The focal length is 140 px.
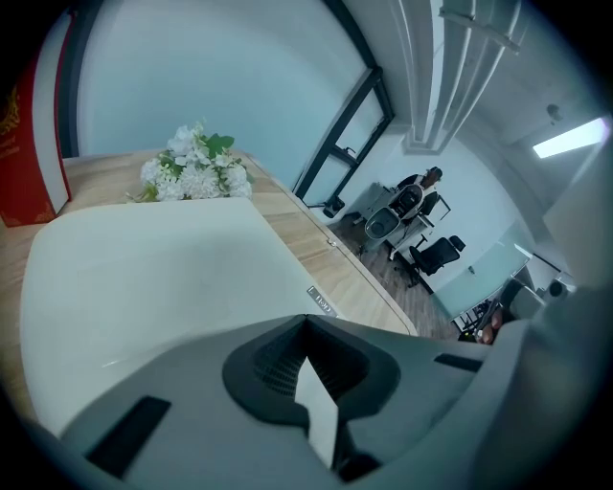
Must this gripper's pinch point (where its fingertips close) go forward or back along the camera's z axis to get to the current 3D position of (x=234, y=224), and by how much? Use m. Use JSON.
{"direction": "forward", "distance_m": 0.027}

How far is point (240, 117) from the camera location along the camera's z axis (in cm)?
60.0

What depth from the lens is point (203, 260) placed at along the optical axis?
0.310 feet

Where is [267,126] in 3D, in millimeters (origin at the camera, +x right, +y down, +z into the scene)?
(-237, -756, 752)

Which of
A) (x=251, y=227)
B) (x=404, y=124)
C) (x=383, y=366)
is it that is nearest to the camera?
(x=383, y=366)

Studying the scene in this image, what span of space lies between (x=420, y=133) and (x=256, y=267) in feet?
9.964

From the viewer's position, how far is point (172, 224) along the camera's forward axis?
3.84 inches

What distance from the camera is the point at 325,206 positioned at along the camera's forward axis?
2206 mm

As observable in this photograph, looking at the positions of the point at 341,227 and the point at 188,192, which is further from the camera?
the point at 341,227

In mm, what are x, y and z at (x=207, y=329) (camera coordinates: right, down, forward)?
(-68, 59, 82)

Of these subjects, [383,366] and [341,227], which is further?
[341,227]

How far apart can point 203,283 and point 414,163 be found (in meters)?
3.220

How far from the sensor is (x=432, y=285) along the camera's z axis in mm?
2299

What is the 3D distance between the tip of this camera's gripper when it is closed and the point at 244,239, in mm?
90

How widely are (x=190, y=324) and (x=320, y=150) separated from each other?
4.897ft

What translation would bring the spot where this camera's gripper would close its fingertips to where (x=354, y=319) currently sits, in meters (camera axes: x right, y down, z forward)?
(0.070, 0.061, 0.096)

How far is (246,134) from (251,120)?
9.0cm

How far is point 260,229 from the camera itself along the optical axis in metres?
0.152

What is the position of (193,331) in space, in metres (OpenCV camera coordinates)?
(-0.075, 0.058, 0.076)

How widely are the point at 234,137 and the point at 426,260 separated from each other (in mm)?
2961

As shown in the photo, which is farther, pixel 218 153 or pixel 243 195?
pixel 243 195

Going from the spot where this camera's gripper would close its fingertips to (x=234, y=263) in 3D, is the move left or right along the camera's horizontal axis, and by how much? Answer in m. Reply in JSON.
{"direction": "left", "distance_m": 0.064}

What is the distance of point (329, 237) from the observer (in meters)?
0.334

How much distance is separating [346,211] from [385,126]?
140.4 cm

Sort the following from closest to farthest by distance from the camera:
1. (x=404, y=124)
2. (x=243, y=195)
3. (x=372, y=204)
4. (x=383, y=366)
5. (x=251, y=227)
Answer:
(x=383, y=366) → (x=251, y=227) → (x=243, y=195) → (x=404, y=124) → (x=372, y=204)

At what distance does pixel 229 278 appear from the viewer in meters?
0.097

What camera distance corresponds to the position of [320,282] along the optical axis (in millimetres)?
223
